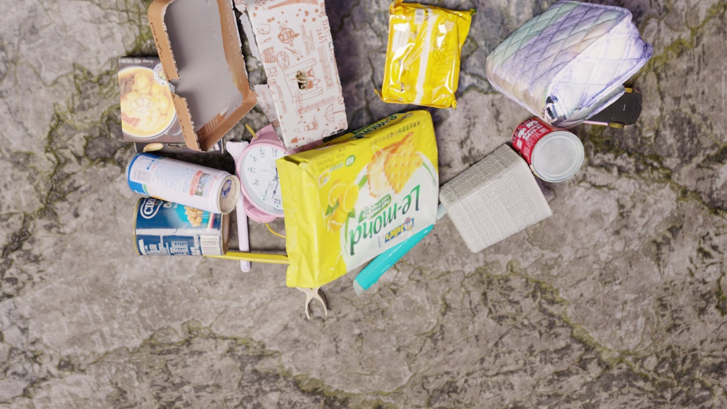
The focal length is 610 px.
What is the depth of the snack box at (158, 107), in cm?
74.7
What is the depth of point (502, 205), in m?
0.746
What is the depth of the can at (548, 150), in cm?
77.1
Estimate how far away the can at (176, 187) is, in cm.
74.9
